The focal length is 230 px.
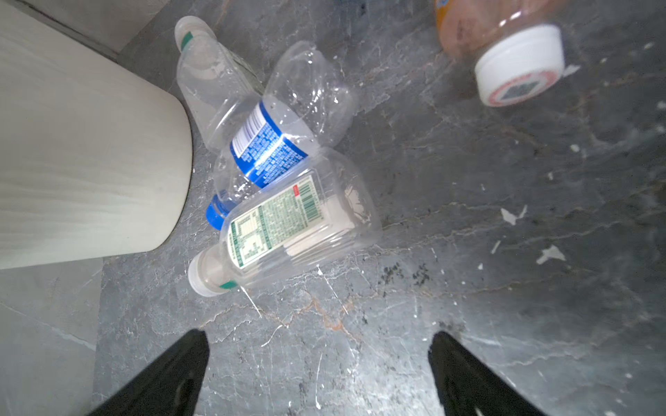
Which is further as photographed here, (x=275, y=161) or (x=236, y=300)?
(x=236, y=300)

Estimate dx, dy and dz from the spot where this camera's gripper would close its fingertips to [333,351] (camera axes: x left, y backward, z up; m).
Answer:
(-0.012, -0.082, -0.052)

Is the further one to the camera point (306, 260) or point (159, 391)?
point (306, 260)

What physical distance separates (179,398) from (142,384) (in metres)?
0.019

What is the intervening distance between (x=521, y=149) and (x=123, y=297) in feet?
1.682

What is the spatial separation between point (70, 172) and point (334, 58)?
0.244 m

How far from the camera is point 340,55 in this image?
194mm

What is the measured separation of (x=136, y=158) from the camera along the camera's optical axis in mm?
241

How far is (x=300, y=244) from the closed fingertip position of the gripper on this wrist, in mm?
49

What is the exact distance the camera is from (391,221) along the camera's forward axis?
16.2cm

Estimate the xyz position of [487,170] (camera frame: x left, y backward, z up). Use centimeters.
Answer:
(-9.9, -13.6, 2.1)

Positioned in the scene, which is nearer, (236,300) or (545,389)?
(545,389)

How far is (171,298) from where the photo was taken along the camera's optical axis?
29.7cm

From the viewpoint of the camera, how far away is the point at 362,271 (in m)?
0.170

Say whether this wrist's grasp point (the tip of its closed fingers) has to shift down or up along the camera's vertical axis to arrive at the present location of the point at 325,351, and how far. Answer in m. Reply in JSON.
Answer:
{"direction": "down", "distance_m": 0.053}

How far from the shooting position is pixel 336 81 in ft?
0.481

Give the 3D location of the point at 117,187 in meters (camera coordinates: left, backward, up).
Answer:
(0.200, -0.231, 0.020)

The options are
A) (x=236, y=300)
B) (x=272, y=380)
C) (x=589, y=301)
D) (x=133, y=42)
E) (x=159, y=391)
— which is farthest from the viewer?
(x=133, y=42)

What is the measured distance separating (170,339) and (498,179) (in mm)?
367

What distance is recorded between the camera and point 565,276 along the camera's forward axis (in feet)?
0.380

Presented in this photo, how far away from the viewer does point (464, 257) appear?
138mm

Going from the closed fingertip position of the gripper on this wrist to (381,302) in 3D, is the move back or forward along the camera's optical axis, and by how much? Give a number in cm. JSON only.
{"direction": "forward", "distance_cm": 6.7}

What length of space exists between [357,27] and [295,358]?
0.258 metres

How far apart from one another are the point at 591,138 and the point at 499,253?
0.221ft

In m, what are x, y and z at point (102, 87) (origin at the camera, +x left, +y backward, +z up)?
(0.210, -0.226, 0.110)

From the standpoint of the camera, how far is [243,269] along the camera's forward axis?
0.150 metres

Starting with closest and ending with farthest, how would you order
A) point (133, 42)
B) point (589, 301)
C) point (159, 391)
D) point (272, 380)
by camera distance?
point (159, 391), point (589, 301), point (272, 380), point (133, 42)
